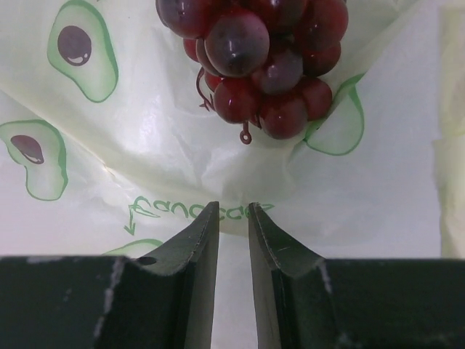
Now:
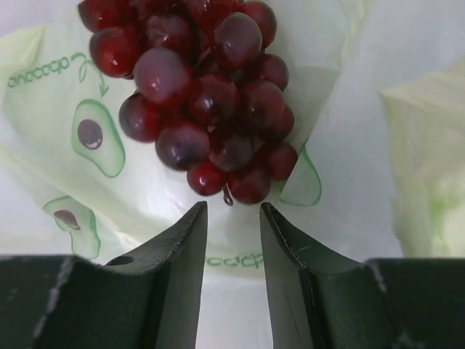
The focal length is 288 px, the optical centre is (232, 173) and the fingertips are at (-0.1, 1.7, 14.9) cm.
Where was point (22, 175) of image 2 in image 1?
out of view
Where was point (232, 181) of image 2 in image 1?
[268, 108]
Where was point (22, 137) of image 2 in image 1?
out of view
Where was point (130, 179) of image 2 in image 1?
[121, 107]
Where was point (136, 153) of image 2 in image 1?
[134, 76]
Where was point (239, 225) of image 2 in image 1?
[254, 169]
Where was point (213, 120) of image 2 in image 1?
[280, 20]
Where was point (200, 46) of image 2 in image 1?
out of view
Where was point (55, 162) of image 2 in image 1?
[22, 73]
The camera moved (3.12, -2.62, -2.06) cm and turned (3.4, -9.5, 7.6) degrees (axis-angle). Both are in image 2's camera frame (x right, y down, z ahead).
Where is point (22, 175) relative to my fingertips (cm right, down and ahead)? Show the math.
In image 1: out of view, so can't triangulate
Depth ≈ 24.1 cm
Right of the camera = (x - centre x) · depth / focal length = (22 - 232) · 24.1 / 288 = -17.6 cm
Down from the camera = (y - centre y) · depth / focal length = (175 - 173) · 24.1 / 288 = 0.2 cm
Offset = (right, down, depth) - fingertips = (-17.6, 0.2, 24.1) - (-0.1, 1.7, 14.9) = (-17.5, -1.5, 9.2) cm
Between the fingers? no
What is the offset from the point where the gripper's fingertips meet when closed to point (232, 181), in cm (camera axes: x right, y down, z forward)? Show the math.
In image 1: (268, 108)
Lens distortion: small
Without the rotation = (268, 108) rotated by (-3.4, 9.5, -7.6) degrees = (309, 116)
Shift in x = 309 - 232 = 77 px
Pixels from centre = 309 - 232 = 77 px
Depth = (focal length · move right - pixels from centre · move ahead) / shift = (288 · 3.12 - 77 · (-2.06)) / 77 = (898.56 - (-158.62)) / 77 = 1057.18 / 77 = 13.7 cm
Right of the camera = (x - centre x) · depth / focal length = (232 - 232) · 13.7 / 288 = 0.0 cm
Down from the camera = (y - centre y) · depth / focal length = (181 - 173) · 13.7 / 288 = 0.4 cm
Offset = (right, down, depth) - fingertips = (0.0, 0.4, 13.7) - (-0.1, 1.7, 14.9) = (0.1, -1.3, -1.2) cm
Between the fingers? maybe
